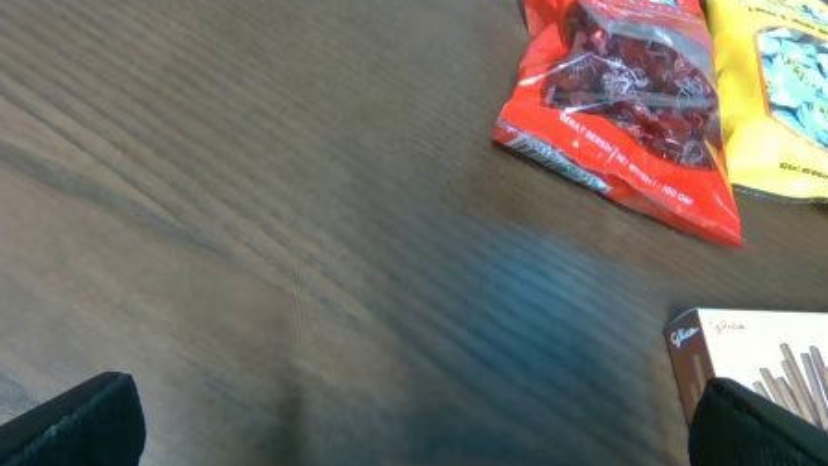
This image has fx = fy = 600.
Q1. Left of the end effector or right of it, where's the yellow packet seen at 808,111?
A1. right

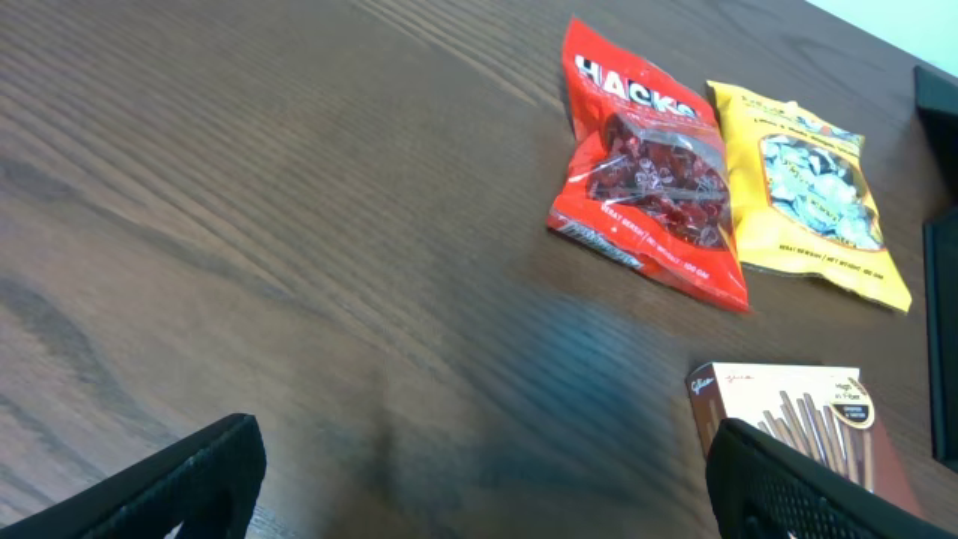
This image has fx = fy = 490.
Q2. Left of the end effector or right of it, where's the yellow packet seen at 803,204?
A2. right

